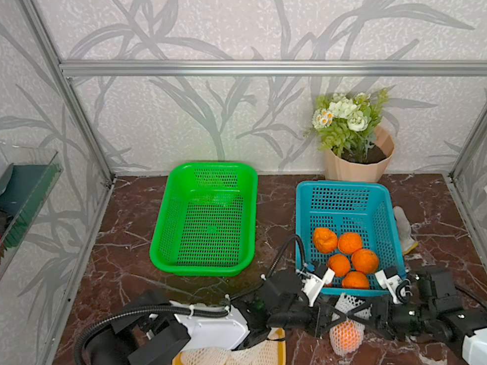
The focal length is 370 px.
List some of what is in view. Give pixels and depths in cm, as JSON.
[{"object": "potted white flower plant", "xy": [349, 136], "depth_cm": 93.6}, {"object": "green plastic basket", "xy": [205, 221], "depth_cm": 109.3}, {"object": "white yellow work glove", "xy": [408, 243], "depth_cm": 104.7}]
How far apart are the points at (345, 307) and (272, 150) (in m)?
0.599
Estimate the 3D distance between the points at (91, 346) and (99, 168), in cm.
84.1
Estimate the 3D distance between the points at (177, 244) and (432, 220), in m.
0.765
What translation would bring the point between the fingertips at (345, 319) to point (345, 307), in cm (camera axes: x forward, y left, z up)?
-0.5, 0.2, 2.7
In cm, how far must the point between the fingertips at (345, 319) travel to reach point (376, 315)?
8.8
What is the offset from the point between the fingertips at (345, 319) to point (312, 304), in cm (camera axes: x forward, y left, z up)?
-5.0, 7.9, 4.5
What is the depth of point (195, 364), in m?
0.783
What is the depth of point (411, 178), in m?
1.231
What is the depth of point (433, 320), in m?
0.649
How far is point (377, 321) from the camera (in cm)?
73.2
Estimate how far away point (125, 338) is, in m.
0.491
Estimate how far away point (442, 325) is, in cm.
62.2
